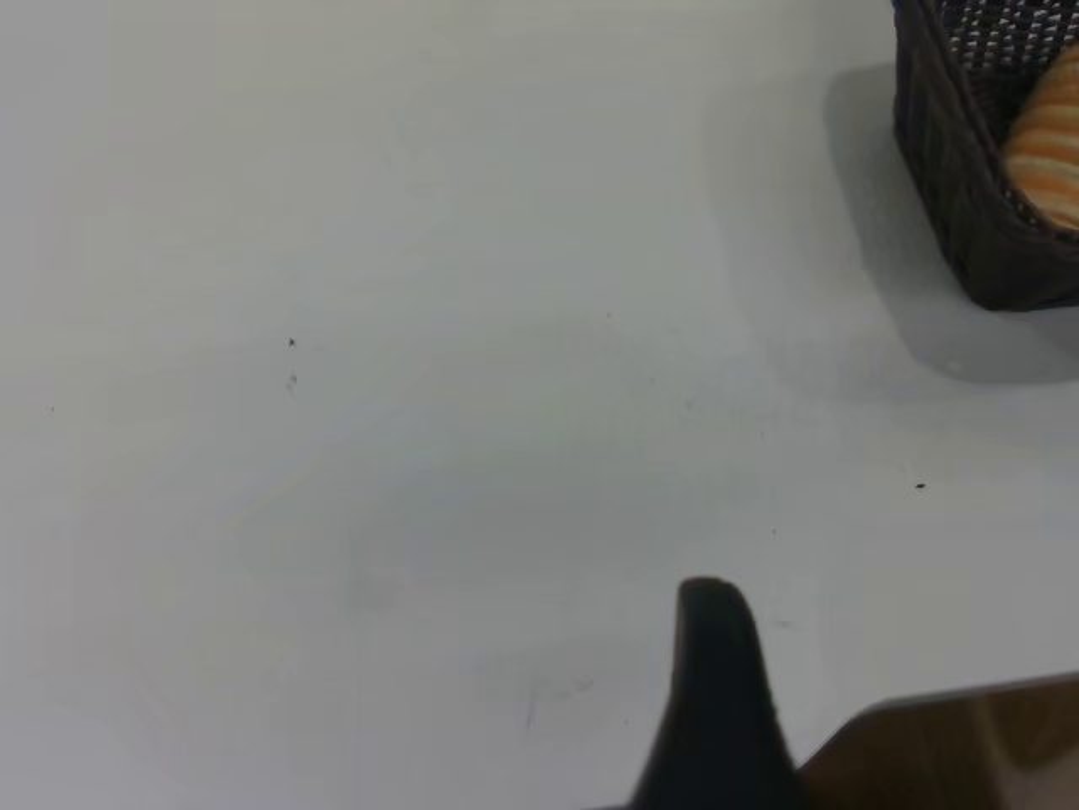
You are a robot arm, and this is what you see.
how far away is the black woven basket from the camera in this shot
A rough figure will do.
54 cm.

